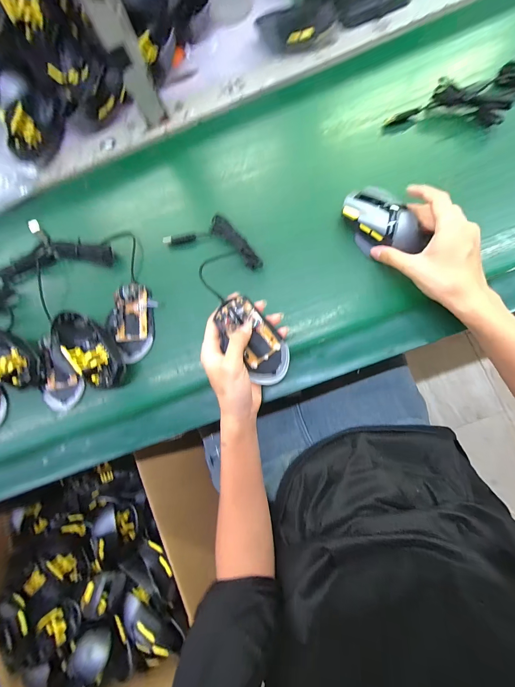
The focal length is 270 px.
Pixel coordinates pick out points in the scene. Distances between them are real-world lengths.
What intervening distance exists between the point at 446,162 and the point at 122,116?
50.5 centimetres

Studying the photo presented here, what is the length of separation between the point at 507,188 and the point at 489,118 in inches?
3.78

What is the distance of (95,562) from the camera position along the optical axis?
1.571 feet

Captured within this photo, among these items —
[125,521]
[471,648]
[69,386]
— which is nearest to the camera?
[471,648]

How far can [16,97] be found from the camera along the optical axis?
41.5 centimetres

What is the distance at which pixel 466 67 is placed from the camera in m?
0.381

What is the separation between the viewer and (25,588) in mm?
506

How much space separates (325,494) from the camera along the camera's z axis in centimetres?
34.0

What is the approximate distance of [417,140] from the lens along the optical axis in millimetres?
398

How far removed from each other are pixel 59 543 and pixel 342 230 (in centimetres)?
80.5

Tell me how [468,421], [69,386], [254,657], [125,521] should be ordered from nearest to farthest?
1. [254,657]
2. [69,386]
3. [125,521]
4. [468,421]

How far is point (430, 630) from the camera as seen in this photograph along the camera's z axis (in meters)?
0.229

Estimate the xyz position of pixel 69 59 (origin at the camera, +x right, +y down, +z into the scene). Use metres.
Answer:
(-0.285, -0.432, 0.403)

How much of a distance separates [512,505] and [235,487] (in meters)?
1.148

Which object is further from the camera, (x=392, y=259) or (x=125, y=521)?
(x=125, y=521)

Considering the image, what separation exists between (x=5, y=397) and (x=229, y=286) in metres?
0.366

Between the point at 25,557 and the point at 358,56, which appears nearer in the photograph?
the point at 358,56

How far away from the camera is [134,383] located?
14.71 inches

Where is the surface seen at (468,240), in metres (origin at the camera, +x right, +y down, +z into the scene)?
(0.230, -0.112, 0.289)

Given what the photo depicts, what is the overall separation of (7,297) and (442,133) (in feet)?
2.313

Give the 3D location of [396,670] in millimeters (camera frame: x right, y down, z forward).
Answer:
(115, 272, 221)

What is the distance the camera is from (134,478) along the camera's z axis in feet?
1.707

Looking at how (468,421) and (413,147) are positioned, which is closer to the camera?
(413,147)
